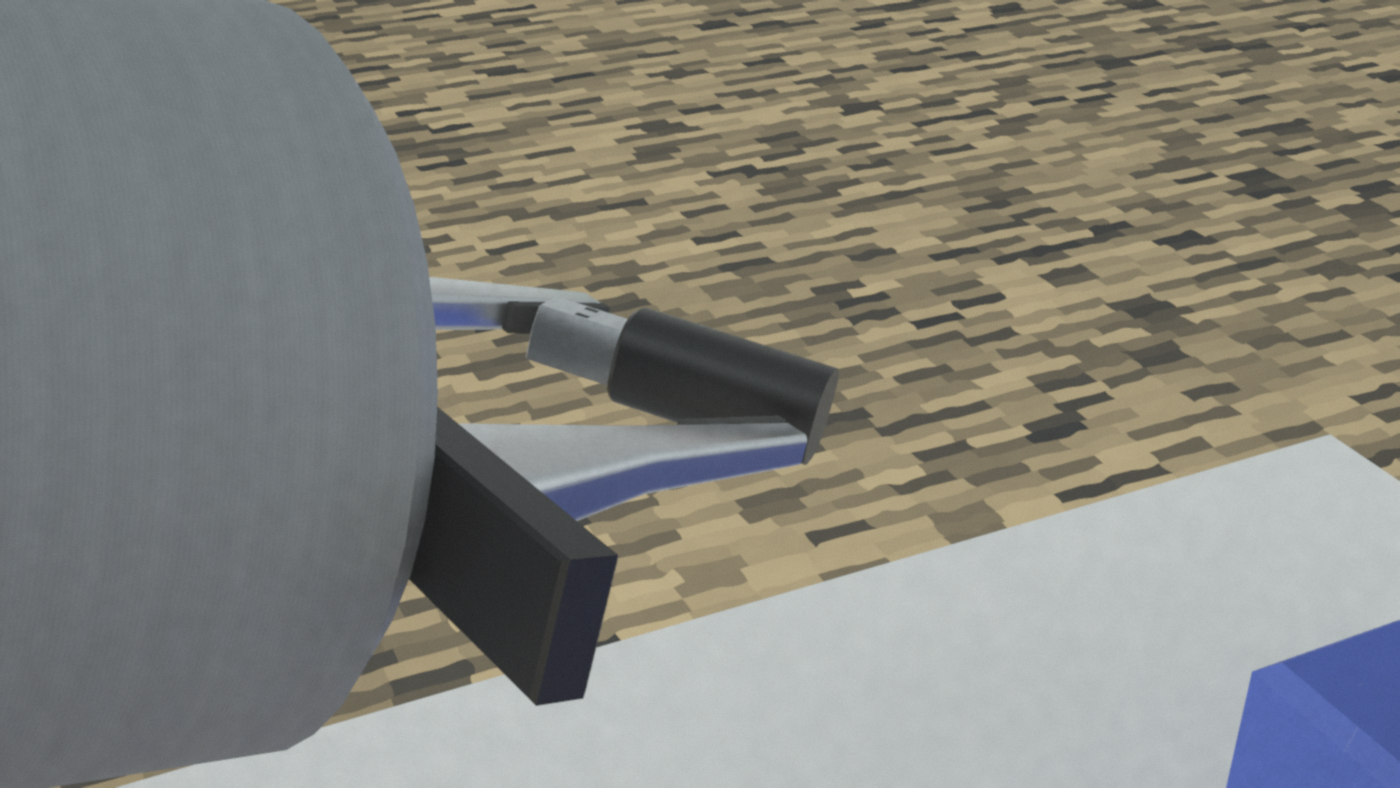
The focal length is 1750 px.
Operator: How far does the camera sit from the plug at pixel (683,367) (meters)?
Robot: Approx. 0.22 meters.
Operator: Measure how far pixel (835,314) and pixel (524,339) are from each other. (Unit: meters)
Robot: Approx. 0.47 meters.
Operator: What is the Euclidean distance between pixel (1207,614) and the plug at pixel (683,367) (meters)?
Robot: Approx. 0.45 meters.
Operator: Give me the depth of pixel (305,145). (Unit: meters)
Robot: Approx. 0.15 meters.
